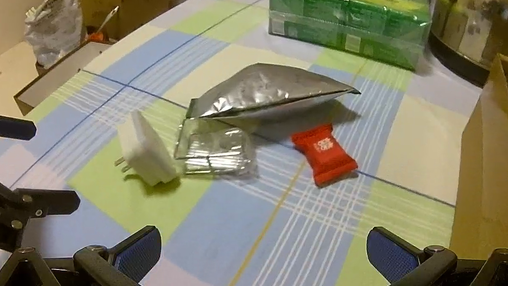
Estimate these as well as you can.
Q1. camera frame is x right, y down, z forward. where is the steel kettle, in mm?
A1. [364, -232, 361]

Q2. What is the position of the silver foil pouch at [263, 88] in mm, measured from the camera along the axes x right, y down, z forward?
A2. [1, -66, 318]

